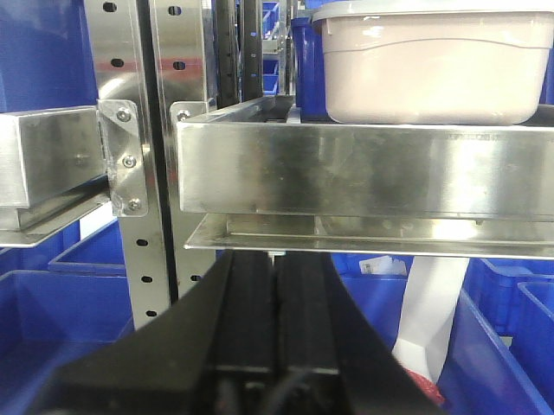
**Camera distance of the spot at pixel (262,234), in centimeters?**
33.6 cm.

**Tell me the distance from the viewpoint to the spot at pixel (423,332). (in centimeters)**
87.9 cm.

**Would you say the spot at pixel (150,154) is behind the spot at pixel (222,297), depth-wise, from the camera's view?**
Yes.

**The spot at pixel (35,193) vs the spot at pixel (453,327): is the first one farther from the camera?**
No.

